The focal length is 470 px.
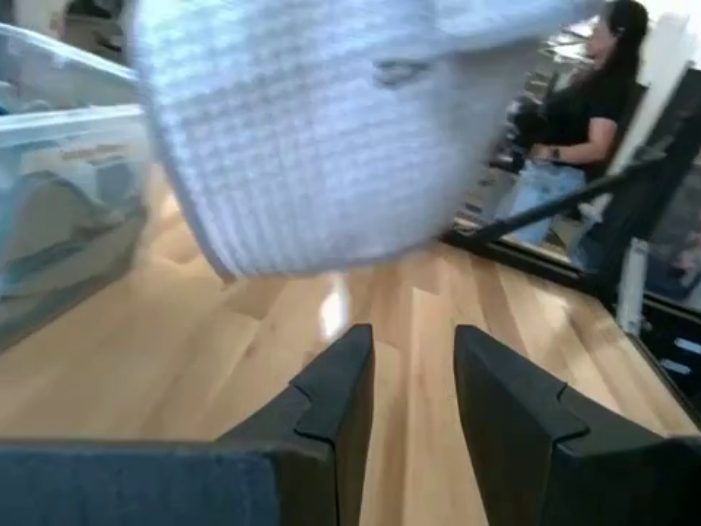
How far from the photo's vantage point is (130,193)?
1.169 feet

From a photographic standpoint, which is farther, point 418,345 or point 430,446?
point 418,345

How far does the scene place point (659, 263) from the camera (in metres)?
2.574

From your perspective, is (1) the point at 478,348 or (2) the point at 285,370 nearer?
(1) the point at 478,348

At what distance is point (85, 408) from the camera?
27.5cm

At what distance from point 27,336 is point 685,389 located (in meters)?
0.920

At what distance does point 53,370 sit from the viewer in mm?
293

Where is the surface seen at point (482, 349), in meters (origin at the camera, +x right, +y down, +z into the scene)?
(0.025, 0.016, 0.088)

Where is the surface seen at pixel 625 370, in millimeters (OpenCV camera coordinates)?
(326, 127, 539)

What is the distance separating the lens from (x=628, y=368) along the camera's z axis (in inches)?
21.48

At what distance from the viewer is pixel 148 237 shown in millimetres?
418

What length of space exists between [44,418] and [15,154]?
0.139 m

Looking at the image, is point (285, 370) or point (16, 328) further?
point (285, 370)

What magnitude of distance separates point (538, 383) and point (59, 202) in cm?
29.4

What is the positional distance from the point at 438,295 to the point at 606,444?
513 mm

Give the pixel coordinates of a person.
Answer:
[584, 119]

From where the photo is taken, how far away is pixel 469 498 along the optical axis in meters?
0.300

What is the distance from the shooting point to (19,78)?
0.412m
